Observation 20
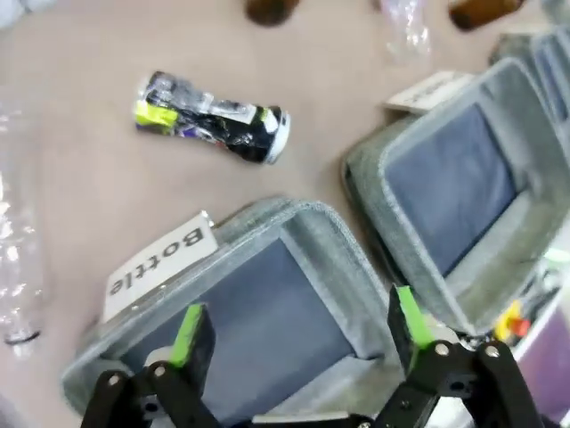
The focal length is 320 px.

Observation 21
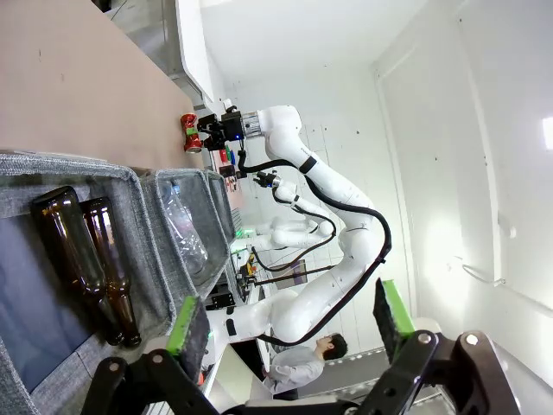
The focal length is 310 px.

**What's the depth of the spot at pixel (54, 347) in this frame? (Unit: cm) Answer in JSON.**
{"estimate_cm": 23.6}

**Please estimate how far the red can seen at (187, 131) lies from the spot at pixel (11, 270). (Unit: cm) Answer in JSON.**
{"estimate_cm": 79.2}

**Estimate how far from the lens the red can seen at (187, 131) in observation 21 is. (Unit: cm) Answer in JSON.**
{"estimate_cm": 93.8}

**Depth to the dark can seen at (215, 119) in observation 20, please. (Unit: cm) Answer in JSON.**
{"estimate_cm": 25.4}

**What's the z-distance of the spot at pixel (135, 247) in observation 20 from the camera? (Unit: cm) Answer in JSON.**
{"estimate_cm": 28.1}

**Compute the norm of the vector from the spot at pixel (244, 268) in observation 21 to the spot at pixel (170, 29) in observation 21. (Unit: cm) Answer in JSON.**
{"estimate_cm": 179.0}

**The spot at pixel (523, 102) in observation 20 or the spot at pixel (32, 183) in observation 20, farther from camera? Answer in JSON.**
{"estimate": "spot at pixel (523, 102) in observation 20"}

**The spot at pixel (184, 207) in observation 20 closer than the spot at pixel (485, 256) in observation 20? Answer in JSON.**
{"estimate": true}

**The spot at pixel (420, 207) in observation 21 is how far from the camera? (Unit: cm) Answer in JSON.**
{"estimate_cm": 314.5}

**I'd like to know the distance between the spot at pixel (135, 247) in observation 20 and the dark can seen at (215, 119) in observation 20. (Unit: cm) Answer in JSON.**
{"estimate_cm": 13.9}

